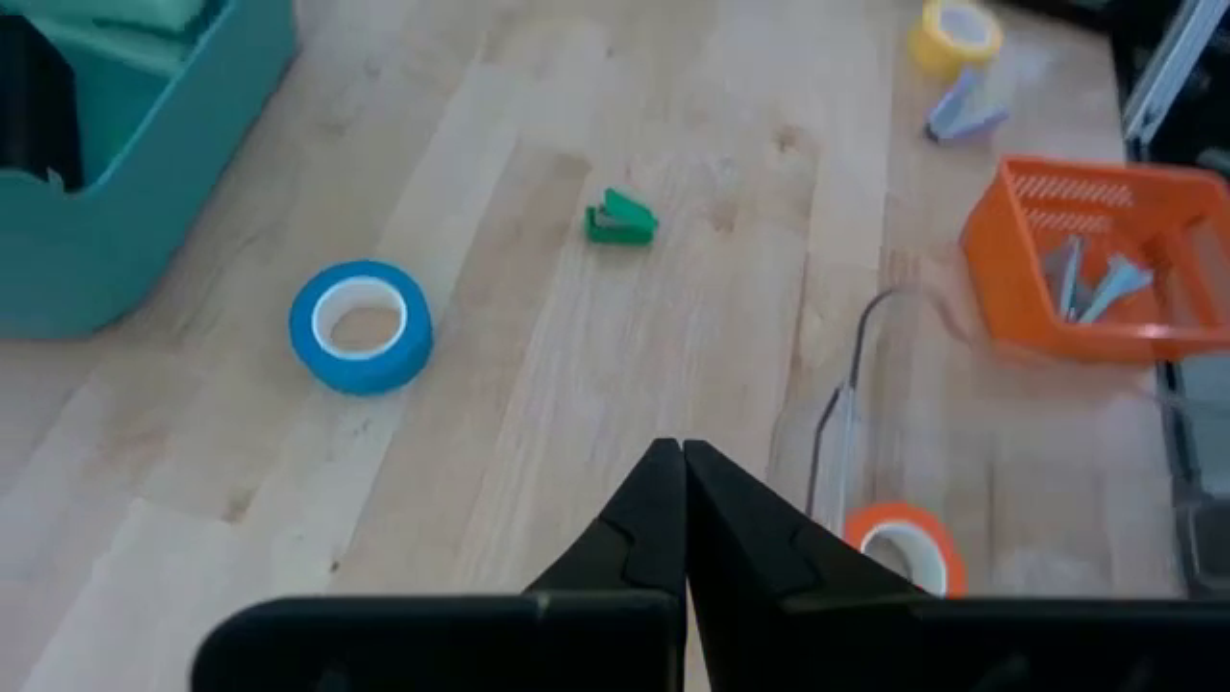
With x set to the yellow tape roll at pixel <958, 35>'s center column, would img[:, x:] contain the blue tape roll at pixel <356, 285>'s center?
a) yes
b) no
b)
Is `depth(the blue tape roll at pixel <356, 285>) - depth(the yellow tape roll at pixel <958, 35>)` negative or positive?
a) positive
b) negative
b)
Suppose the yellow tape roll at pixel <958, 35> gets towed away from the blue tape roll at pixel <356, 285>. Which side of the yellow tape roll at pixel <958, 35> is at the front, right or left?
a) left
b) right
b)
